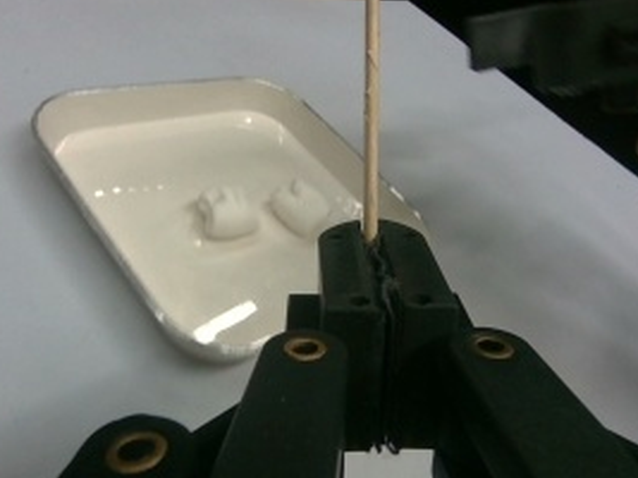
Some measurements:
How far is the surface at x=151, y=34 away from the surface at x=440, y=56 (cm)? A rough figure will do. They're about 29 centimetres apart.
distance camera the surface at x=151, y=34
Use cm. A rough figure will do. 33 centimetres or so.
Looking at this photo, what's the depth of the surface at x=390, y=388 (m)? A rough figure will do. Its depth is about 0.08 metres.
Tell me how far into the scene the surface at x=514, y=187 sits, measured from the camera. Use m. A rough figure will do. 0.37 metres from the camera.
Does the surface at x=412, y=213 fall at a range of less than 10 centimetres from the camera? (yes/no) No
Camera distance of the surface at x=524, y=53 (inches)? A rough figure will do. Around 10 inches.
